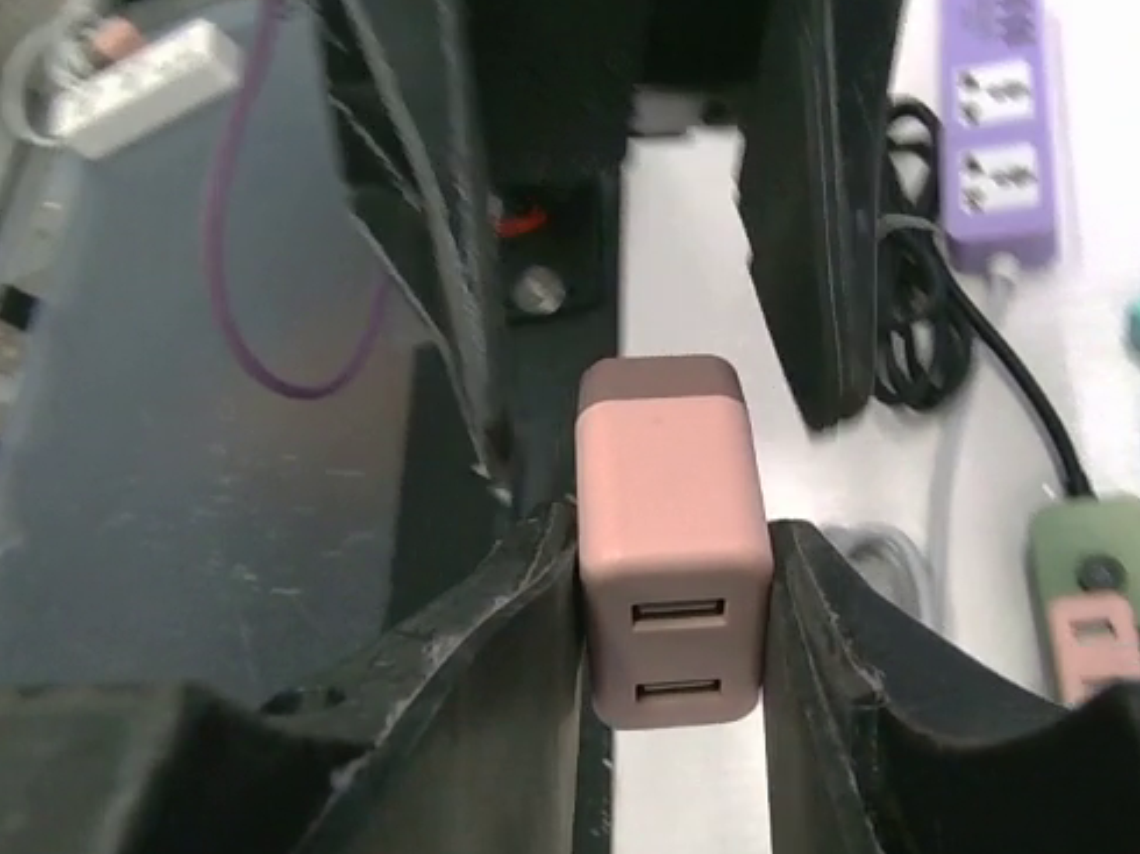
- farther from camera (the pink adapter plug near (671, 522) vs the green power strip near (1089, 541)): The green power strip.
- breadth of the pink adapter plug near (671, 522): 2.5 cm.
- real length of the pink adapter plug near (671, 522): 5.4 cm.
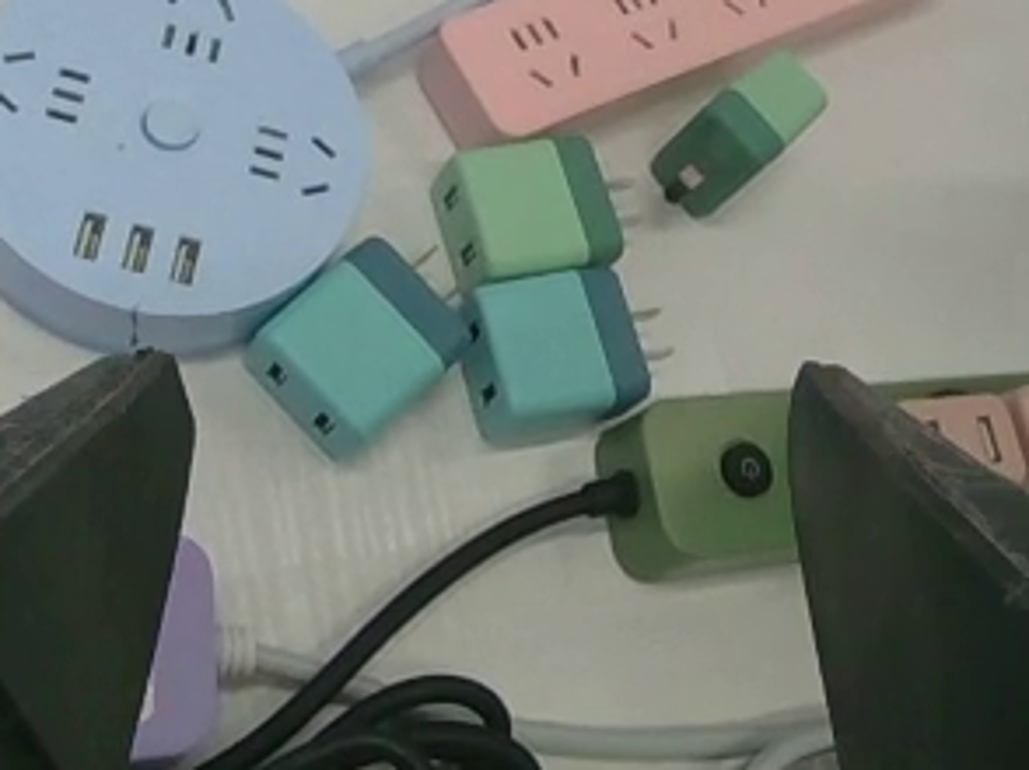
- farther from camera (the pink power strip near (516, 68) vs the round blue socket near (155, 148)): The pink power strip.
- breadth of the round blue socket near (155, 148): 11.0 cm.
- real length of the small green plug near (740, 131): 6.2 cm.
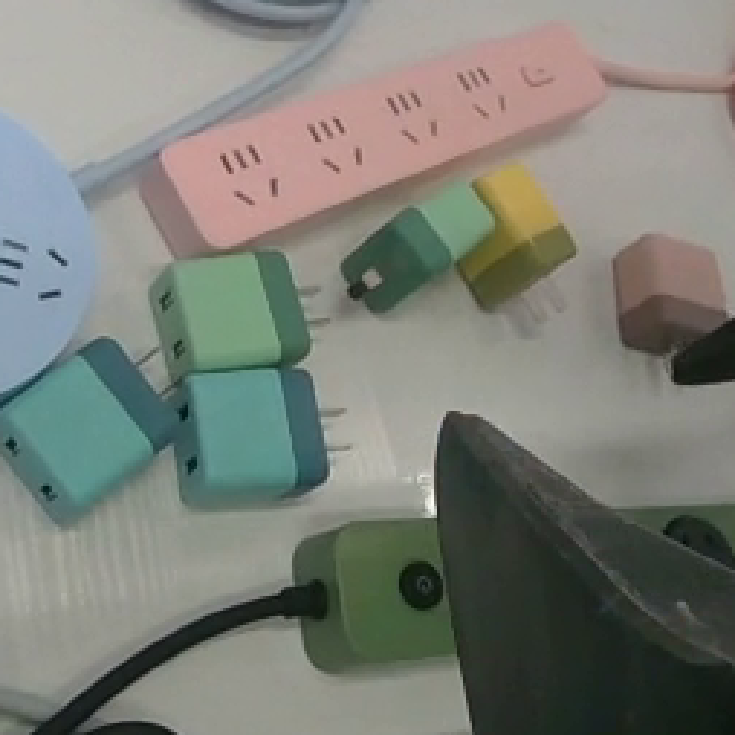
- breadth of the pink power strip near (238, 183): 4.3 cm.
